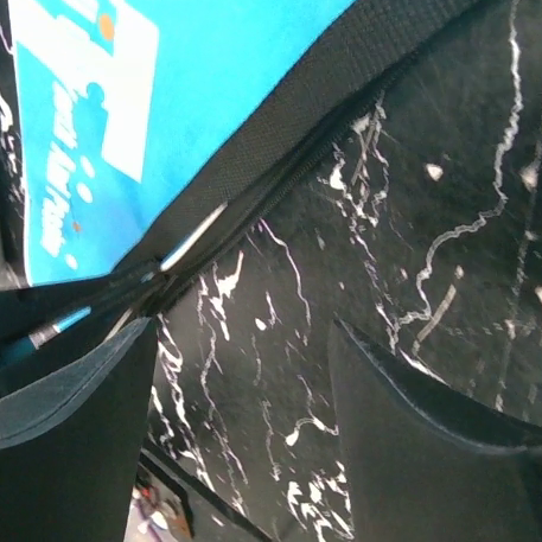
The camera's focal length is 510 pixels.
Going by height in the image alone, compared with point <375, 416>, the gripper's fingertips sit higher.
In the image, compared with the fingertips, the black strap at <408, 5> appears higher.
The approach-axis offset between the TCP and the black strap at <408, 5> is 6 centimetres.
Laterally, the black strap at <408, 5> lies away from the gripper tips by 4 centimetres right.
